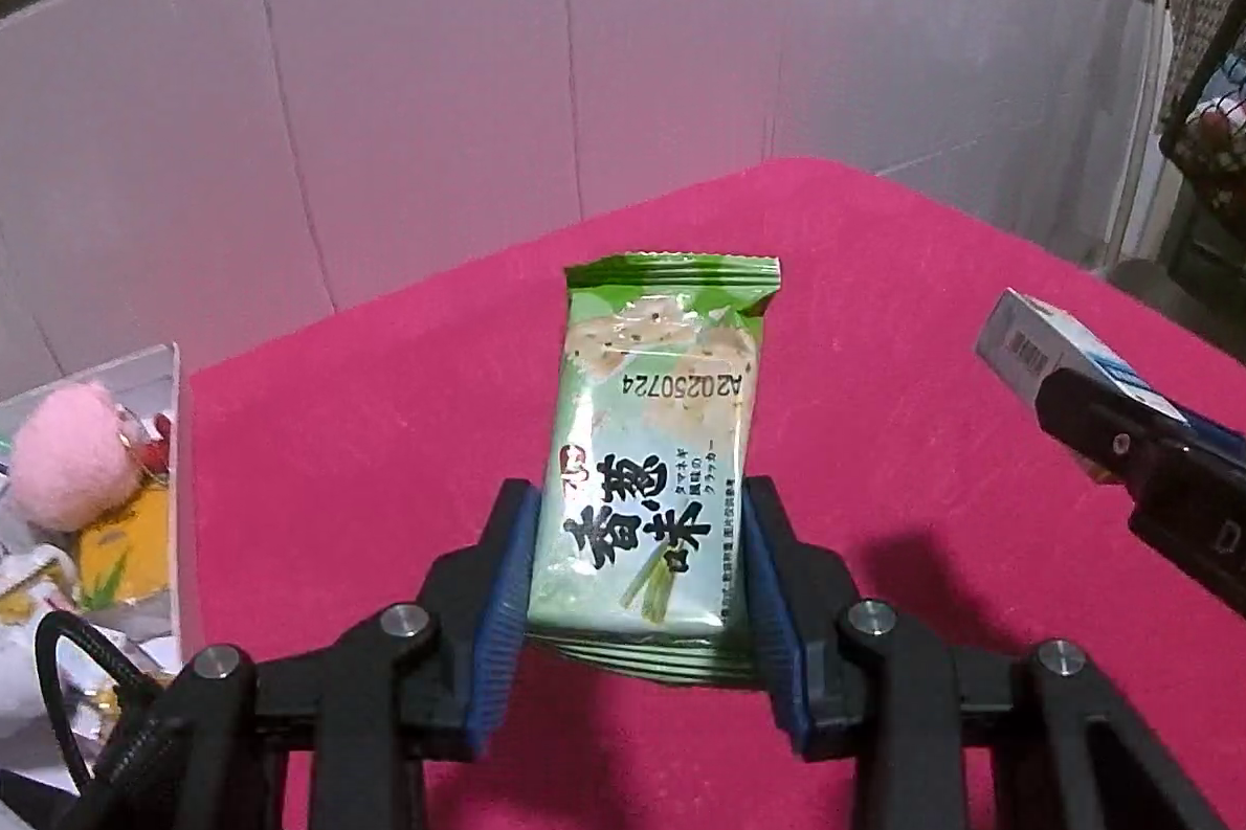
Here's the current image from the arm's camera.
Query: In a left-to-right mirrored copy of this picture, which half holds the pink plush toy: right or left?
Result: Right.
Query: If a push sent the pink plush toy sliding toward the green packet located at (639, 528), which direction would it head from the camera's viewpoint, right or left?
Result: Right.
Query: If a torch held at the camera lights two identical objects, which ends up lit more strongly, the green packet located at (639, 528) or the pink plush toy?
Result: The green packet.
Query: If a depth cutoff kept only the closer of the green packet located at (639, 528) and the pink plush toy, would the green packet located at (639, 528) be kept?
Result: Yes.
